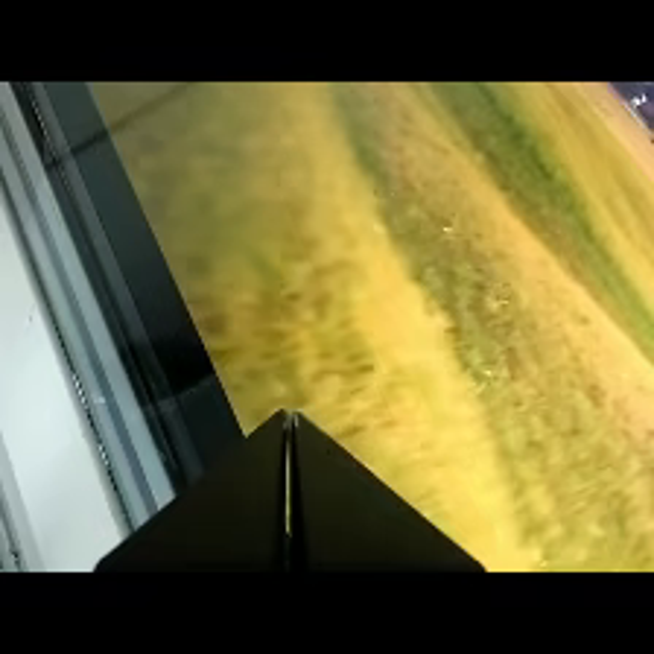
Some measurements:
Estimate how far from the lens pixel x=156, y=357 is. Answer: 513 mm.
How far away does pixel x=100, y=293 sit from the point where this was shot? Answer: 542 mm.
Depth reading at pixel x=80, y=418? Answer: 515 mm.
Kindly provide the distance between pixel x=80, y=418 and pixel x=176, y=442. Answer: 84 mm.
